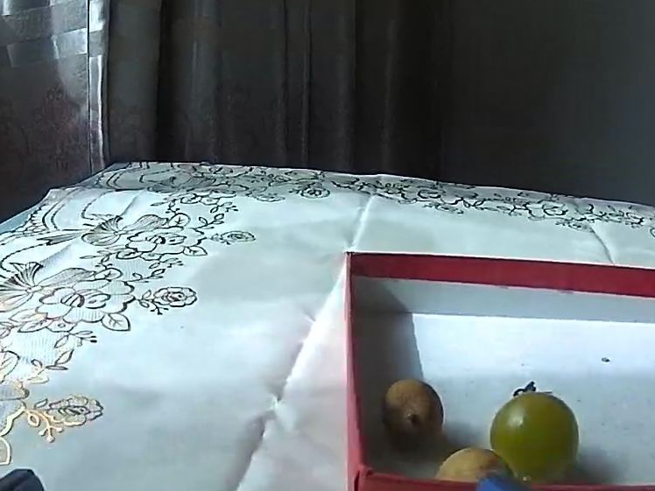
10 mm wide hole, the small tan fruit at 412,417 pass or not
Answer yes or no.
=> No
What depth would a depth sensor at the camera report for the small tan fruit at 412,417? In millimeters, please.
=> ~241 mm
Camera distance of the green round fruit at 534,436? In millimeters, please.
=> ~217 mm
